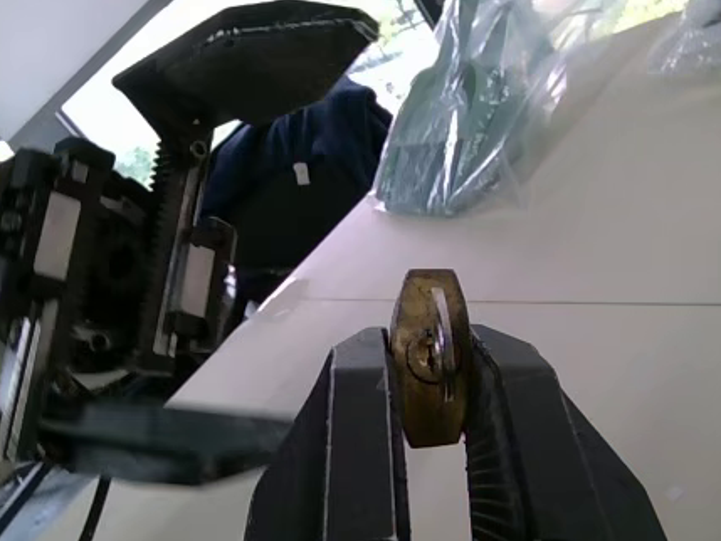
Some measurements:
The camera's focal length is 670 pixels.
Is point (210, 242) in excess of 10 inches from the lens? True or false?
False
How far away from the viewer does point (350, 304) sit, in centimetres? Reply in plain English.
Point (350, 304) has a depth from the camera of 54.8 centimetres.
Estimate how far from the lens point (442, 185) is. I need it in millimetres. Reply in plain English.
Relative to the camera, point (442, 185) sits at a depth of 522 millimetres.
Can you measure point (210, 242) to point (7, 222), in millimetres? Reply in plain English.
The vector from point (210, 242) to point (7, 222) has a length of 46 millimetres.
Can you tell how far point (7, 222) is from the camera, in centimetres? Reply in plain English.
Point (7, 222) lies at roughly 14.8 centimetres from the camera.
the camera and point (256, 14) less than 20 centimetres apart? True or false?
True
